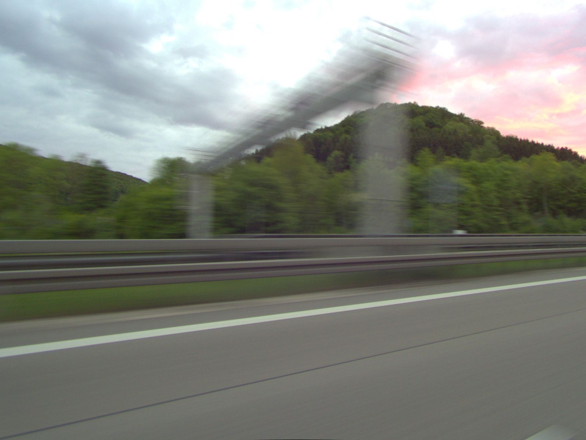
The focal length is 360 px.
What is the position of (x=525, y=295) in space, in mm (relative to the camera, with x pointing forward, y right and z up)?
(7710, 5040, -1574)

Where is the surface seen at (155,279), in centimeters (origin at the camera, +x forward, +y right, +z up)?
(599, -227, -94)

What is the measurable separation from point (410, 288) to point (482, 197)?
66457mm

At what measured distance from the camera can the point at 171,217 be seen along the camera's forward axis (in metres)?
42.1

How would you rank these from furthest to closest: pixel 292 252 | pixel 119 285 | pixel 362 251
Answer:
pixel 292 252 > pixel 362 251 > pixel 119 285

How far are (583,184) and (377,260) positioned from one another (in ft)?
303

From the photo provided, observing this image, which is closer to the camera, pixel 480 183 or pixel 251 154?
pixel 251 154

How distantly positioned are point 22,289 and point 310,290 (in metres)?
5.09

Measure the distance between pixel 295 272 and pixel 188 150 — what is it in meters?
21.7

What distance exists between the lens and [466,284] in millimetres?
8929

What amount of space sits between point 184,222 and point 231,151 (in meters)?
24.1

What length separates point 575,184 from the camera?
257 feet

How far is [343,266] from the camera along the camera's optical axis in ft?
25.9

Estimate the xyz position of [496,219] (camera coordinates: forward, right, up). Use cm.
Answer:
(6069, 3467, 15)

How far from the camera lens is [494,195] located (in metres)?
63.5

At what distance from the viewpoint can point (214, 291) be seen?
7.17 metres

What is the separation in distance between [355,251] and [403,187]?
55306 millimetres

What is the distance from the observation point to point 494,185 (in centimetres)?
6055

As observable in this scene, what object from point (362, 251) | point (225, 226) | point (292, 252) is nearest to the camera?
point (362, 251)

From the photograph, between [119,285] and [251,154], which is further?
[251,154]

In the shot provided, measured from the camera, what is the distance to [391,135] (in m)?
10.6

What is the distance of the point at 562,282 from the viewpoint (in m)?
9.49

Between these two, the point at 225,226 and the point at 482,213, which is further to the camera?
the point at 482,213
